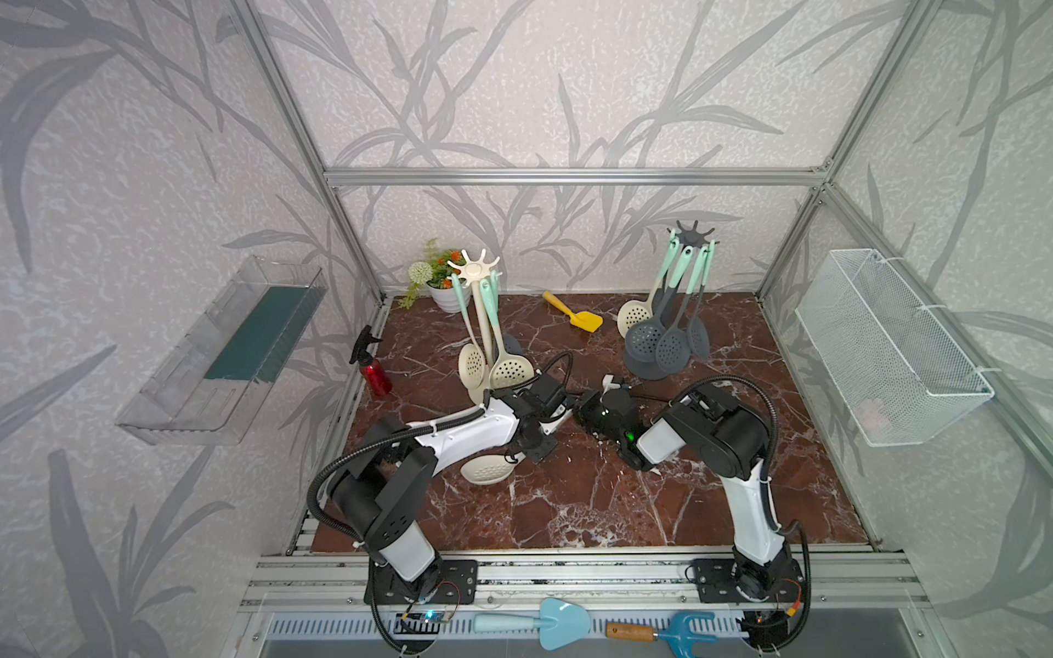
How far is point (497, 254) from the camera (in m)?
1.160
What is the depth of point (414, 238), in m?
1.115
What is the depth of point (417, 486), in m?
0.455
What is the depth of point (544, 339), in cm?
113.1
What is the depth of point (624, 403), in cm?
78.9
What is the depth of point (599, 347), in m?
1.107
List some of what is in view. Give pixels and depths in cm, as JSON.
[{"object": "dark grey utensil rack stand", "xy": [694, 237], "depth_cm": 77.2}]
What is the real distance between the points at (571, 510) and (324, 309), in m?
0.761
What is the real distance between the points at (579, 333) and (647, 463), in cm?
45.5
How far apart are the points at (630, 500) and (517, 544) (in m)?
0.248
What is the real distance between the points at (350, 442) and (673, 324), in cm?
78.0
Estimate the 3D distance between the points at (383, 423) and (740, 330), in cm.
99.2
